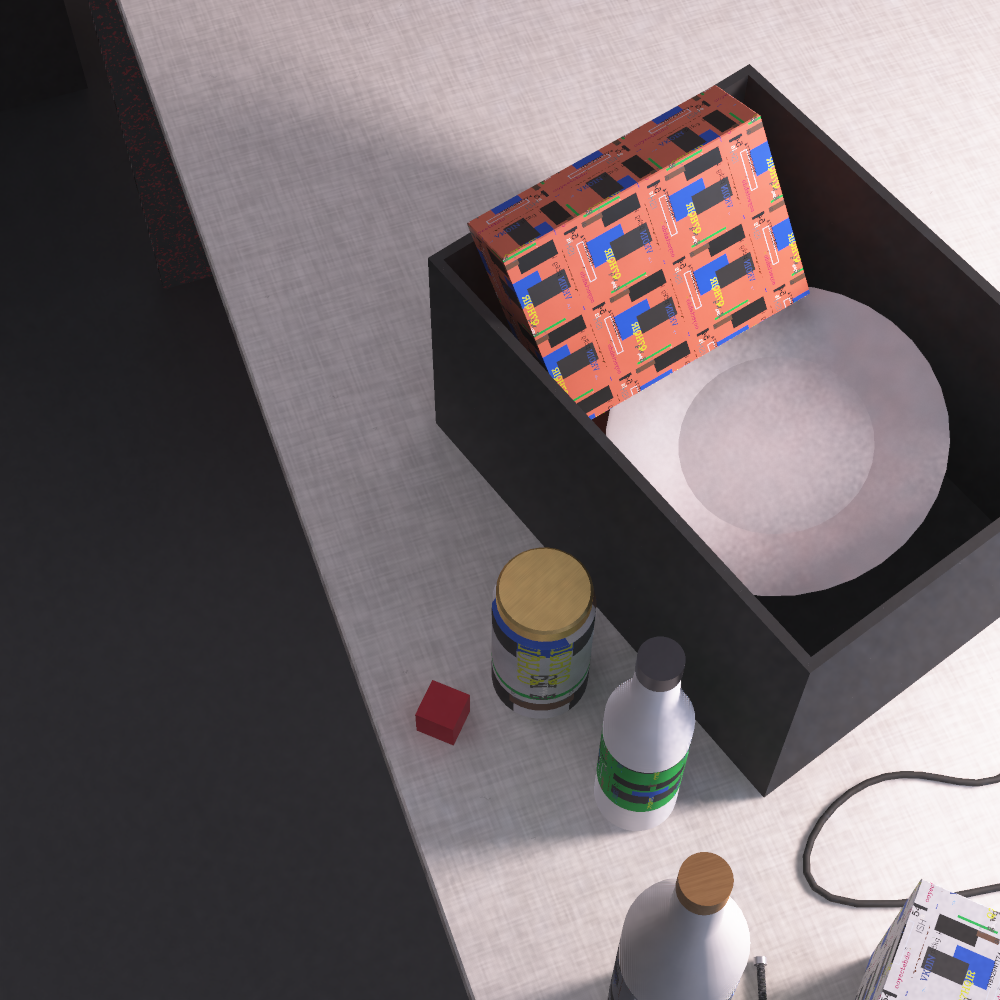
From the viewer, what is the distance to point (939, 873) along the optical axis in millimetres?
1301

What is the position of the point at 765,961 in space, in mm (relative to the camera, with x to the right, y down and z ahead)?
(182, 317, 1261)

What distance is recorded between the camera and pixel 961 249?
157.2 cm

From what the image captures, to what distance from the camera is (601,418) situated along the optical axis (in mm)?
1478

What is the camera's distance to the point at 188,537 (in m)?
2.377

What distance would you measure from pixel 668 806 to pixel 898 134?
2.234ft

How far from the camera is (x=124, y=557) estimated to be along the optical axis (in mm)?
2362

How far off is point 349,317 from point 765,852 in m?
0.559

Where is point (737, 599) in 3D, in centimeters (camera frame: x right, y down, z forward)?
(15.1, 6.3, 116.8)

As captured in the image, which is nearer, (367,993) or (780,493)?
(780,493)

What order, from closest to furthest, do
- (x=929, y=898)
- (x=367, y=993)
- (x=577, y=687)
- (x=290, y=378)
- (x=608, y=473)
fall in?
(x=929, y=898) < (x=608, y=473) < (x=577, y=687) < (x=290, y=378) < (x=367, y=993)

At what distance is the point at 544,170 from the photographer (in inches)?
63.46

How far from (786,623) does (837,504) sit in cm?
11.9

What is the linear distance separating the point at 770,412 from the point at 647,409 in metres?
0.091

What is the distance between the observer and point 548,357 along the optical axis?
1280 mm

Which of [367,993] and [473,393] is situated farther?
[367,993]

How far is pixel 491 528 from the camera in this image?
143.6 centimetres

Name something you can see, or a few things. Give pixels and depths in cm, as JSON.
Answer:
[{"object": "jar", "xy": [542, 632], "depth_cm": 123.2}, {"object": "plate", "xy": [796, 444], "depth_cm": 134.3}]
